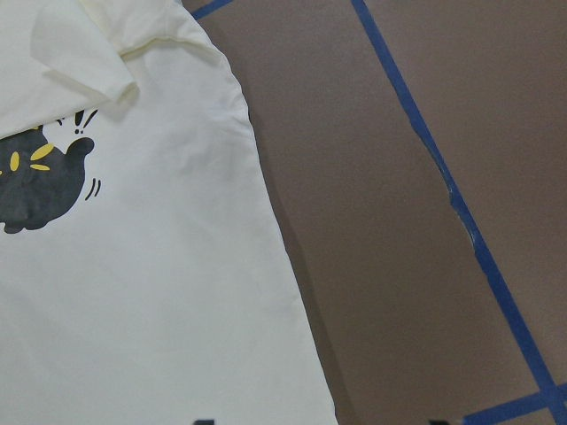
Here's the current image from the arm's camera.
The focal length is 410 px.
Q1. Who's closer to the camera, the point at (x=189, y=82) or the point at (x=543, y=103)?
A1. The point at (x=543, y=103).

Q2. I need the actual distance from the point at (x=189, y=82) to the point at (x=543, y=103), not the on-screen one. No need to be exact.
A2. ~29 cm.

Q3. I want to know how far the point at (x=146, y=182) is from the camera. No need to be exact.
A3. ~36 cm.

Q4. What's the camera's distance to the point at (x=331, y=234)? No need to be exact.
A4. ~32 cm.

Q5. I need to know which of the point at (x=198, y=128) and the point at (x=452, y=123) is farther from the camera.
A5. The point at (x=198, y=128).

